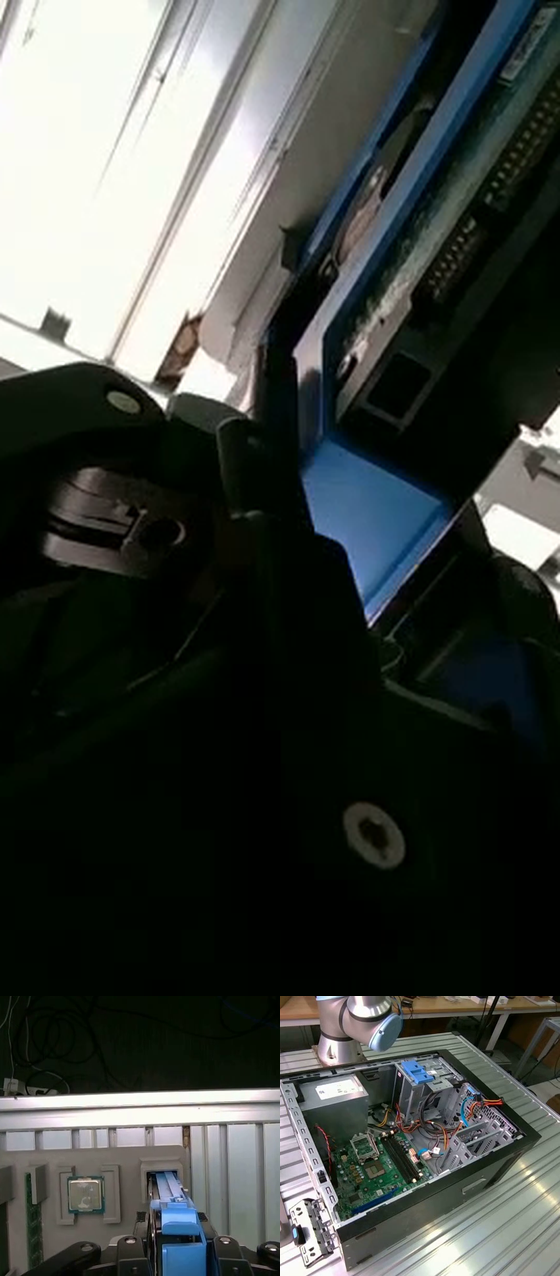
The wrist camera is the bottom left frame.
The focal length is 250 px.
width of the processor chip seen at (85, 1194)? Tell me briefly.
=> Something like 37 millimetres.
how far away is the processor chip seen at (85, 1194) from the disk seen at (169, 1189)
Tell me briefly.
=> Straight line: 112 millimetres.
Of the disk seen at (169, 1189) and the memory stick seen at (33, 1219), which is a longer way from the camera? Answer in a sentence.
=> That would be the memory stick.
